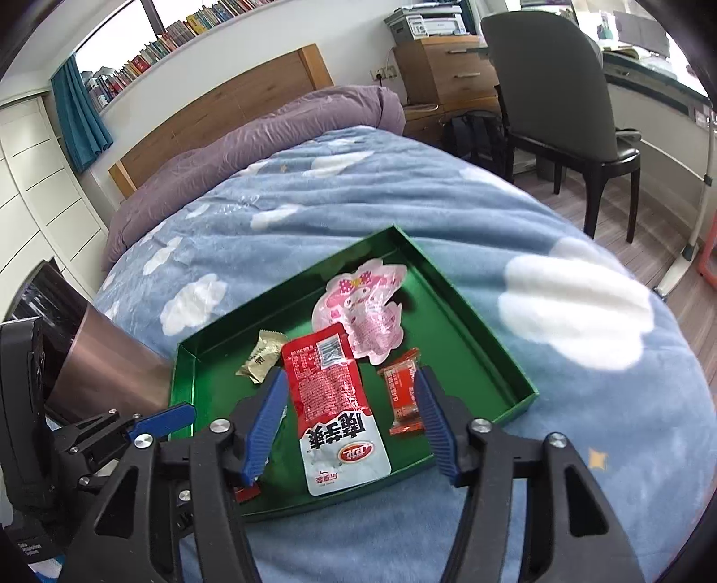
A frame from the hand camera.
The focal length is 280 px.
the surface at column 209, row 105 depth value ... 116.9 cm
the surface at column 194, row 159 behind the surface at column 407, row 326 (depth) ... 86.0 cm
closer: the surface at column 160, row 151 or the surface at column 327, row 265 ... the surface at column 327, row 265
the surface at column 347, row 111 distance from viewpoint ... 90.8 cm
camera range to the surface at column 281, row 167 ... 74.0 cm
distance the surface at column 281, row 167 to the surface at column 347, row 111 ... 43.5 cm
